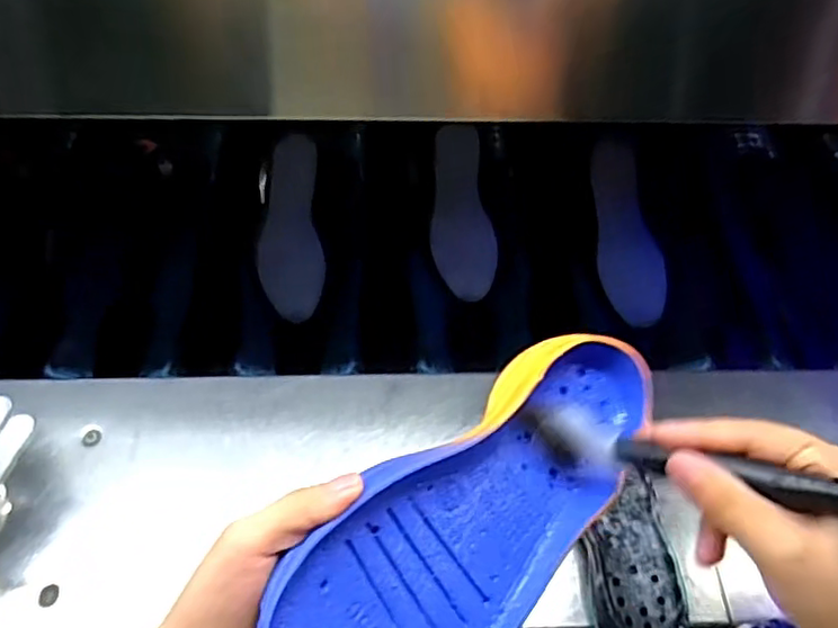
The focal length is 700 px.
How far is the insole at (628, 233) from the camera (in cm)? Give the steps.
Opposite edges: (598, 142), (650, 325)
Actual span ≈ 21.8 cm
Span in pixels = √((650 − 598)² + (325 − 142)²) = 190 px
Distance = focal length × actual span ÷ span in pixels = 700 × 21.8 ÷ 190 = 80.3 cm
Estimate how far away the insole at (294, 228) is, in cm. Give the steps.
Opposite edges: (282, 138), (296, 323)
Actual span ≈ 20.5 cm
Span in pixels = √((296 − 282)² + (323 − 138)²) = 186 px
Distance = focal length × actual span ÷ span in pixels = 700 × 20.5 ÷ 186 = 77.2 cm
